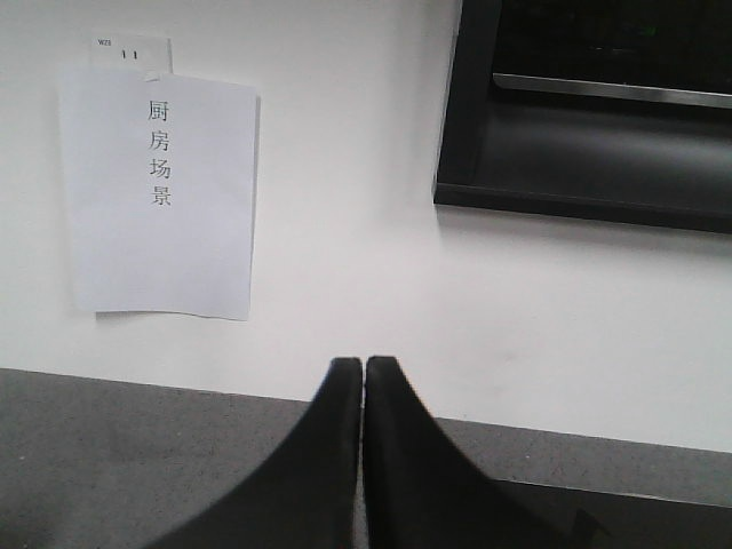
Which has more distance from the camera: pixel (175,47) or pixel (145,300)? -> Pixel (145,300) is further away.
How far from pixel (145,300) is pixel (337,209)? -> About 27.2 centimetres.
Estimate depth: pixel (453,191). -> 58.2 centimetres or so.
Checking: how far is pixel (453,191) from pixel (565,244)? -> approx 16.9 centimetres
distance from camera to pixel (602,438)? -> The depth is 73.9 centimetres.
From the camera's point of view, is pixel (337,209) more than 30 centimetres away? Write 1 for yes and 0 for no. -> 1
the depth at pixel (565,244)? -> The depth is 66.3 centimetres.
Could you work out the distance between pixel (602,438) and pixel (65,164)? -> Around 72.8 centimetres.
